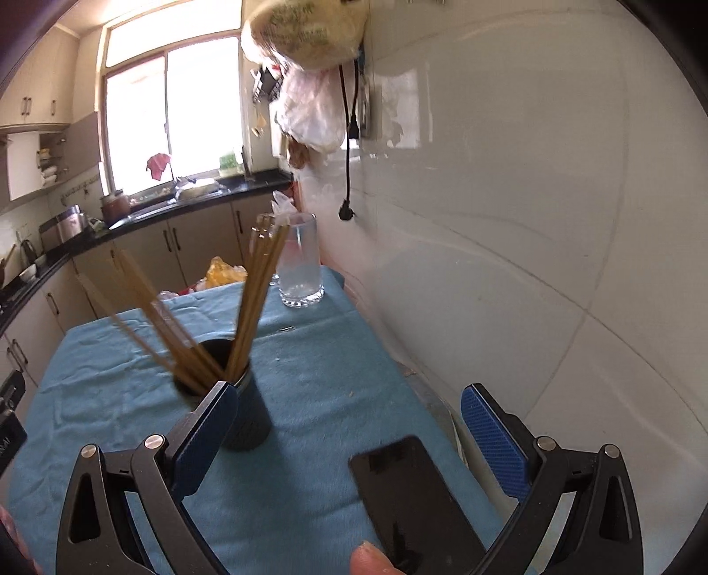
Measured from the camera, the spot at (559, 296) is 0.211 metres away.
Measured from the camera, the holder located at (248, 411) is 0.228 metres away.
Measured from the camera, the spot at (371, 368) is 0.347 metres away.
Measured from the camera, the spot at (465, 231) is 0.323 metres away.
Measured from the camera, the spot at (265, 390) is 0.320 metres away.
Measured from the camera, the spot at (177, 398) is 0.296 metres away.
